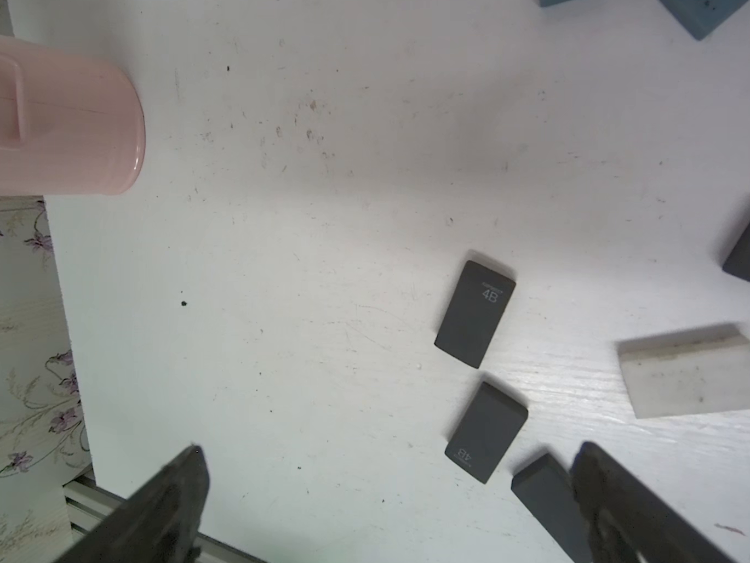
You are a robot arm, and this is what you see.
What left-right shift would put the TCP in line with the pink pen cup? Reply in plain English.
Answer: Taken left-right from the claw, the pink pen cup is located 20.2 centimeters left.
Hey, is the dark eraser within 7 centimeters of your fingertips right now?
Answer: no
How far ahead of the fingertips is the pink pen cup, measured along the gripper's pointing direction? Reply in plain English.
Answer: For the fingertips to be even with the pink pen cup, the arm must advance 14.2 centimeters.
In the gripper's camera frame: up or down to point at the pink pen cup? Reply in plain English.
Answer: To point straight at the pink pen cup, the robot's hand shifts in its camera picture up.
